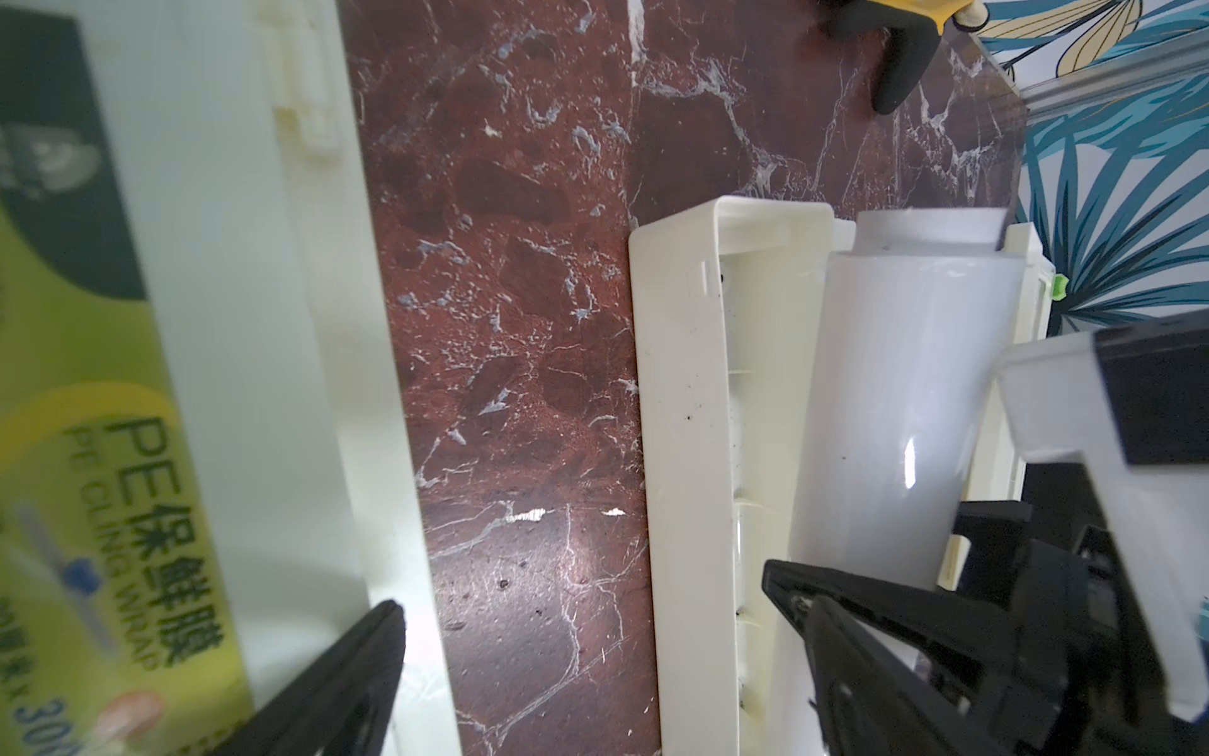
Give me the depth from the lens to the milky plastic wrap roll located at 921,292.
around 132 mm
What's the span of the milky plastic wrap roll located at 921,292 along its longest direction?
around 121 mm
